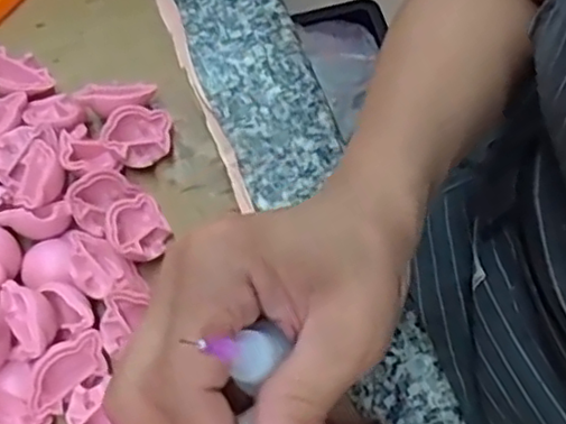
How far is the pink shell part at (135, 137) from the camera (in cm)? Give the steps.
Opposite edges: (99, 136), (171, 136)
True span ≈ 3.3 cm
Span in pixels = 171 − 99 = 72 px
Focal length ≈ 710 px
Depth = focal length × true span ÷ span in pixels = 710 × 3.3 ÷ 72 = 32.5 cm
